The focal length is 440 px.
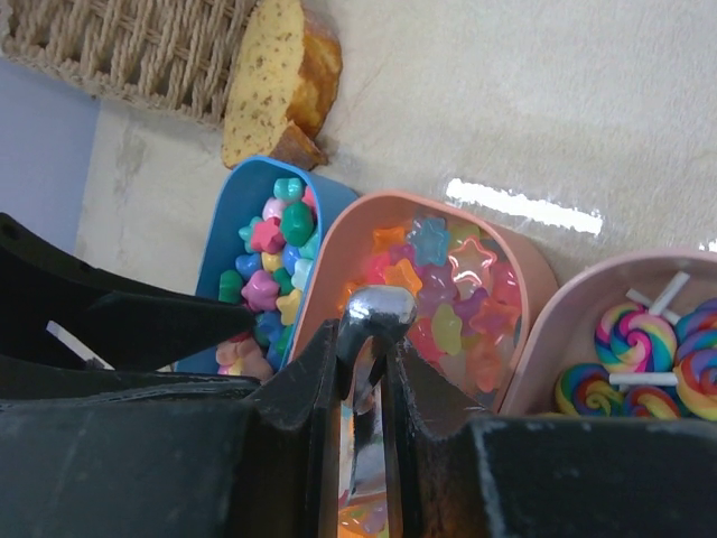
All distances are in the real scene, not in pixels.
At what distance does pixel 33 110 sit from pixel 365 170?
0.53 metres

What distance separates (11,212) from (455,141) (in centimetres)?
61.5

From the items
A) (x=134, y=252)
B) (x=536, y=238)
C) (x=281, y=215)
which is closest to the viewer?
(x=536, y=238)

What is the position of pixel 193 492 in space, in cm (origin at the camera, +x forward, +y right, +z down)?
(3.0, -1.2, 1.5)

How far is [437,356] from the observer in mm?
189

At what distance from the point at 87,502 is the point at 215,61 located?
33.7cm

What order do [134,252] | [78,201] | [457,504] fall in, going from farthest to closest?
[78,201], [134,252], [457,504]

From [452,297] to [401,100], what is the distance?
0.374 ft

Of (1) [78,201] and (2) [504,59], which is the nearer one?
(2) [504,59]

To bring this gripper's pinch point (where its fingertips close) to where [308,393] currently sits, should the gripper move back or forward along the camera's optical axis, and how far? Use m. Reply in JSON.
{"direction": "back", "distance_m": 0.064}

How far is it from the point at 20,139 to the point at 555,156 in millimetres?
641

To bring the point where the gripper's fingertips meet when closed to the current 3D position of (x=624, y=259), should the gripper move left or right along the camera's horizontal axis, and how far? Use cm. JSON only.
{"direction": "right", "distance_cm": 7.2}

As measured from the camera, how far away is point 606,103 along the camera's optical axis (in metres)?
0.17

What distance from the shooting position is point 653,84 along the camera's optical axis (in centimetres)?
15.5

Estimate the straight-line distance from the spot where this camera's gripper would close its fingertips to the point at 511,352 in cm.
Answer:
5.5

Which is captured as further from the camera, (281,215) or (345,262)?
(281,215)

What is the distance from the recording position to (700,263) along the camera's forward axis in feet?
0.38

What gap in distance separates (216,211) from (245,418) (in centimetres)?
25.0

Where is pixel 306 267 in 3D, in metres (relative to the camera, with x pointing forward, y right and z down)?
(0.240, -0.033, -0.005)

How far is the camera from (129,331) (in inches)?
8.26

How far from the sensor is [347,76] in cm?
26.1

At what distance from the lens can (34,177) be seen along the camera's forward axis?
0.57 metres

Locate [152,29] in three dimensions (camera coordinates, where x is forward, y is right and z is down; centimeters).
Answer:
(27.8, -13.7, -15.7)

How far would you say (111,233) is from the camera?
511 mm

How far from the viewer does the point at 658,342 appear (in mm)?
134

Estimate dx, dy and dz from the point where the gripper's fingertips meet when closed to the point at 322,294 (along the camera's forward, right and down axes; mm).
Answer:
(58, -20, -9)
